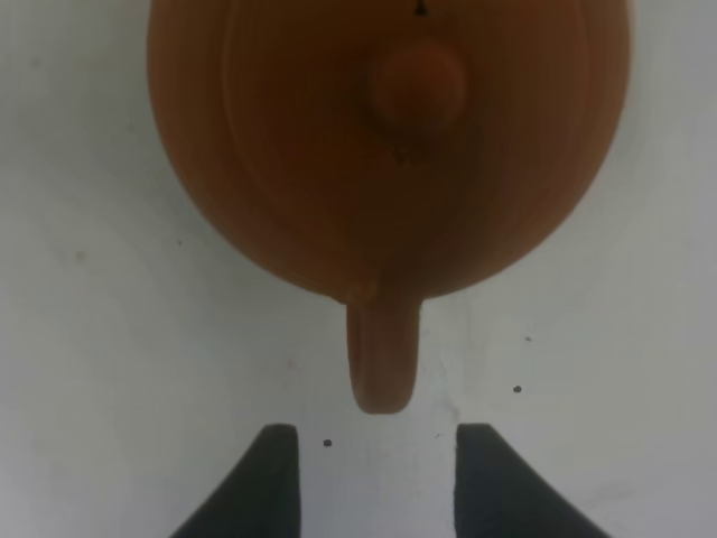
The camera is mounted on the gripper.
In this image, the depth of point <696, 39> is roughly 163 millimeters.
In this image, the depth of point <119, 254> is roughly 196 millimeters.
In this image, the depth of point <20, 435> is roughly 223 millimeters.
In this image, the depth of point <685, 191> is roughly 177 millimeters.
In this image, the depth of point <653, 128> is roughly 171 millimeters.
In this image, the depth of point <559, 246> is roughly 184 millimeters.
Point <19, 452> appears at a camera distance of 226 millimeters.
